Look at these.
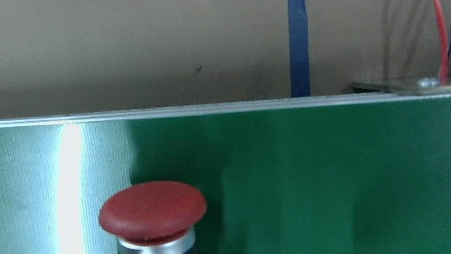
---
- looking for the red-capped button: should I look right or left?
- left
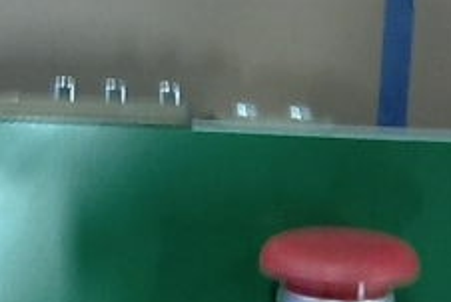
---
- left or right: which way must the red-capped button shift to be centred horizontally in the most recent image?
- left
